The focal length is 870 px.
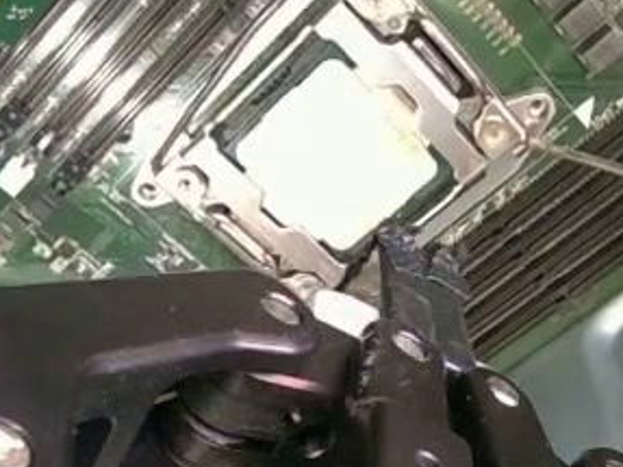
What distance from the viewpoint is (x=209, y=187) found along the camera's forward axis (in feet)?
0.79

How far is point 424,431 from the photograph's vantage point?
96mm

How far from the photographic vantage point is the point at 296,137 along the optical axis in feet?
0.76

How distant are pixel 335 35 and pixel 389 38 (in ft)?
0.05

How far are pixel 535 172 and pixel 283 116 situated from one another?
71mm

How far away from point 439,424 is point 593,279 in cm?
16.3

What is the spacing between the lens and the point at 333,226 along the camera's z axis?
0.24m

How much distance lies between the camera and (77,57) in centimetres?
22.8

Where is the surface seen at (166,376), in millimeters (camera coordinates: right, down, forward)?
(-16, 16, 95)

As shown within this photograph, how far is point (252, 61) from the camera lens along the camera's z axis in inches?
8.94

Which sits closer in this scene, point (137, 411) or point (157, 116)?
point (137, 411)

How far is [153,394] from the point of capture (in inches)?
3.74

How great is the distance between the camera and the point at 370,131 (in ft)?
0.75

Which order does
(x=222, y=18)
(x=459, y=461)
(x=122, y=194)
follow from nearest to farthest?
(x=459, y=461)
(x=222, y=18)
(x=122, y=194)

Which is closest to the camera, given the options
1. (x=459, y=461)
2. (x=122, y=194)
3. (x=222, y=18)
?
(x=459, y=461)

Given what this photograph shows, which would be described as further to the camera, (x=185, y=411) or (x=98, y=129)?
(x=98, y=129)

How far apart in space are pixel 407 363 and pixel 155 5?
139 mm

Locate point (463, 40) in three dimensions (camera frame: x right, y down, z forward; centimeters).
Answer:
(3.9, -4.9, 22.4)

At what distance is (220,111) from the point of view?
0.762 ft

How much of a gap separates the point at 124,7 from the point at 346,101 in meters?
0.06

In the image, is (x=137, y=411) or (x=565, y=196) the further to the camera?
(x=565, y=196)

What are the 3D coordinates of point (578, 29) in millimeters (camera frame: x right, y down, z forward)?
(66, -50, 217)
